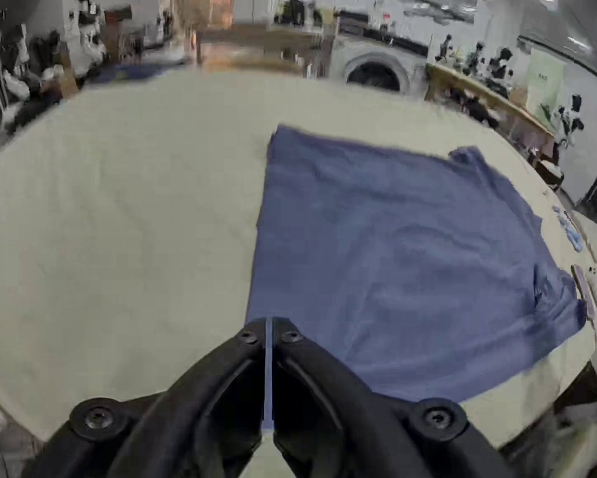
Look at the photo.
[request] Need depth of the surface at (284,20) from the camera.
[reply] Looks like 180.6 centimetres.
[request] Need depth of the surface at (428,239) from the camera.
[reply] Looks like 31.0 centimetres.
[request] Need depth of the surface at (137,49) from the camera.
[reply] Looks like 235.5 centimetres.
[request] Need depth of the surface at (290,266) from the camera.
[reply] Looks like 25.0 centimetres.
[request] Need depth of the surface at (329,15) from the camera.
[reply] Looks like 463.7 centimetres.
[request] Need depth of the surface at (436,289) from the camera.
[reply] Looks like 26.2 centimetres.
